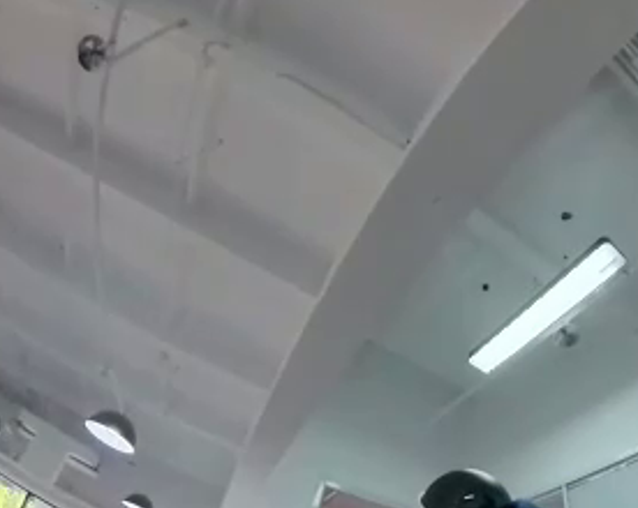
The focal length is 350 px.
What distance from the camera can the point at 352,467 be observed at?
8.441 feet

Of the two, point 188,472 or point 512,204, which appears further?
point 188,472

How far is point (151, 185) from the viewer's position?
317.0cm

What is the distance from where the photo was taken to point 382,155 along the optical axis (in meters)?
2.437

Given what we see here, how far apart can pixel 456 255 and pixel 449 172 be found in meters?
1.925

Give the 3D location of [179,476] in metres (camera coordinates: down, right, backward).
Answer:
(3.211, -2.427, -4.901)

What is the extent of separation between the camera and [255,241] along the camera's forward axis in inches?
123.43

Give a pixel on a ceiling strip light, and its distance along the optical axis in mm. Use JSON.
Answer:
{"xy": [544, 308], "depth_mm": 1686}

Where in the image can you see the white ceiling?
[172, 88]

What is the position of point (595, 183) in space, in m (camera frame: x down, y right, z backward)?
(-0.614, 1.758, -1.938)

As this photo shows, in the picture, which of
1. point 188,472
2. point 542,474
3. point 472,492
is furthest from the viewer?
point 188,472

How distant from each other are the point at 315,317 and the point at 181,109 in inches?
88.33

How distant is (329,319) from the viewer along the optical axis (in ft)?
3.953

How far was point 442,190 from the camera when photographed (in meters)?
0.861

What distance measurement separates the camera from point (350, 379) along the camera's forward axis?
317.3cm

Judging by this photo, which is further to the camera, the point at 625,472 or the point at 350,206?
the point at 350,206

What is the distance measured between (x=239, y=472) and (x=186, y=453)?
10.453ft

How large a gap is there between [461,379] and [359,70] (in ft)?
9.552

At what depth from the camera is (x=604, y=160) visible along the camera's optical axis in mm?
1851
